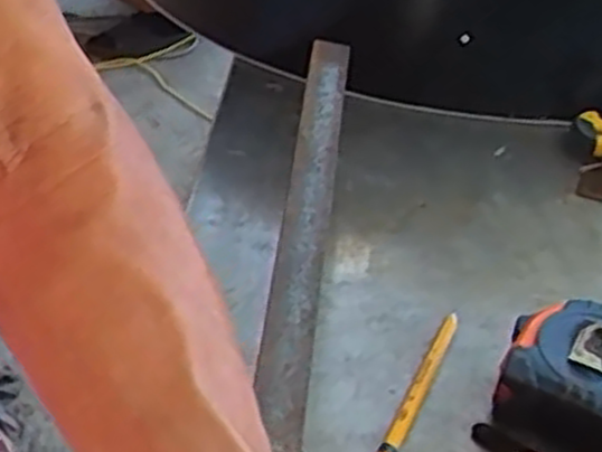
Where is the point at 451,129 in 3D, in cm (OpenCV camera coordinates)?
(12.2, -7.9, 71.8)

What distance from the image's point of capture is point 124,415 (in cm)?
27.8

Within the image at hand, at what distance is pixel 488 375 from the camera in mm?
521

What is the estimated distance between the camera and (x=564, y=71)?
708 millimetres

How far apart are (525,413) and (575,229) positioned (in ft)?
0.658

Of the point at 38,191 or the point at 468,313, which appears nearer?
the point at 38,191

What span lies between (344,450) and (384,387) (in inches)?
1.73

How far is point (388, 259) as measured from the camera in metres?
0.609

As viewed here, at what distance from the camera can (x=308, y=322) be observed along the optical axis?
449mm

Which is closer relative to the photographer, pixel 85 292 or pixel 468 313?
pixel 85 292

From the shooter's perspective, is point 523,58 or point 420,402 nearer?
point 420,402

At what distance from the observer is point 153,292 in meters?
0.286

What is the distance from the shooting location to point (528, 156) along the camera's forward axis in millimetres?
696

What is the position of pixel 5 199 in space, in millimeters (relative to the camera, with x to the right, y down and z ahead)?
(-100, -9, 294)

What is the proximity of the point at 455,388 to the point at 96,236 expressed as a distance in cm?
29.3

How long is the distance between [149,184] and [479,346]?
30.4cm

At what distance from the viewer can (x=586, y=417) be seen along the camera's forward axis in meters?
0.458

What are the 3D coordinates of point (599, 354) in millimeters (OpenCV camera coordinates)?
(159, 68, 480)

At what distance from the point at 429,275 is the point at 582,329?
0.126 metres

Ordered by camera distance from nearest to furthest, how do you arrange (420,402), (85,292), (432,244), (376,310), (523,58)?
(85,292)
(420,402)
(376,310)
(432,244)
(523,58)

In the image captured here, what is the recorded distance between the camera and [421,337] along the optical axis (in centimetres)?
54.9

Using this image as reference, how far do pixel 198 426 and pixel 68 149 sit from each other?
10.0cm

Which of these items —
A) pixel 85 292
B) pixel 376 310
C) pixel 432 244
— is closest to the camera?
pixel 85 292
